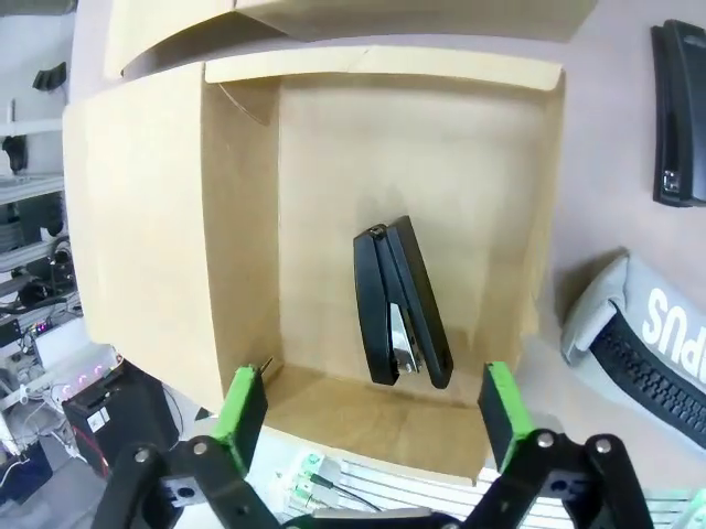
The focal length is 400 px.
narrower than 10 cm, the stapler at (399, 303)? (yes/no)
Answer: yes
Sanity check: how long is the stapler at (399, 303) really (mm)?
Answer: 104 mm
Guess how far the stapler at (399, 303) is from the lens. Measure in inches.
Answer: 10.0 in
